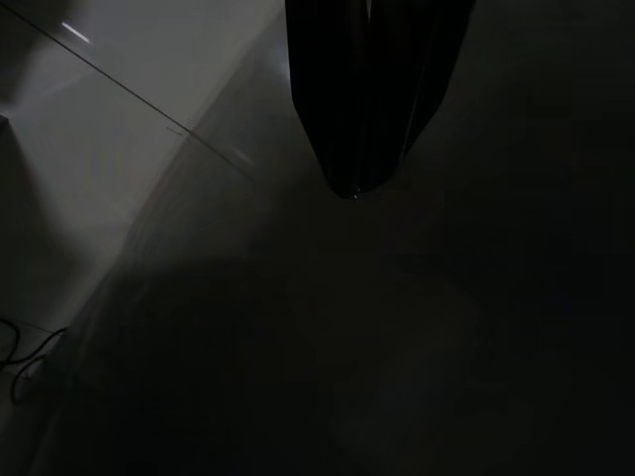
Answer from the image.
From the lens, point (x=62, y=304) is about 84 centimeters away.
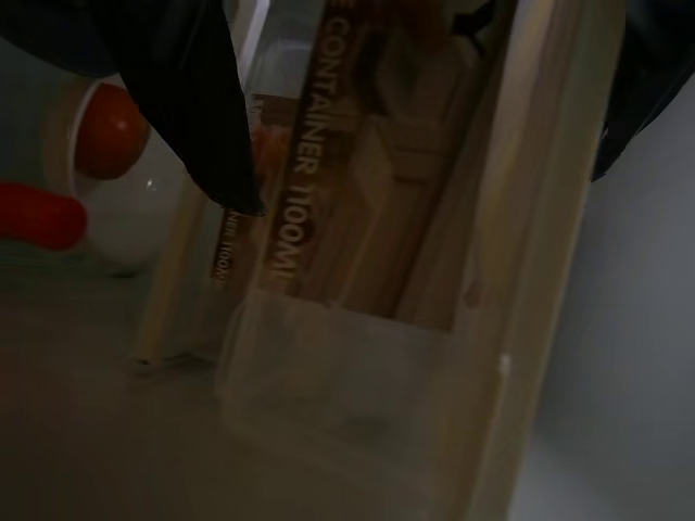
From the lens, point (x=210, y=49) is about 7 centimeters away.
